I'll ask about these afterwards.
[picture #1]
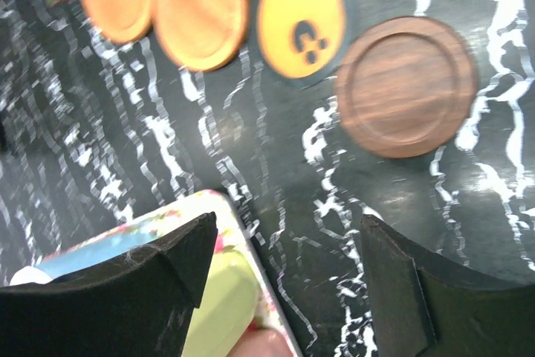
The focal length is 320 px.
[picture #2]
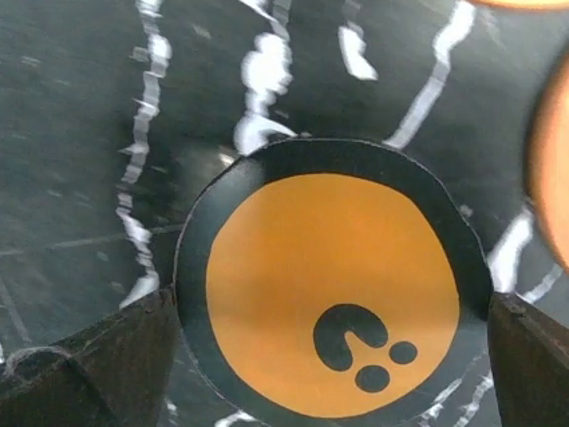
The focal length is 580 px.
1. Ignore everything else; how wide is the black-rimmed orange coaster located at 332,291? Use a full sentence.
Side to side, the width of the black-rimmed orange coaster located at 332,291 is about 0.080m.
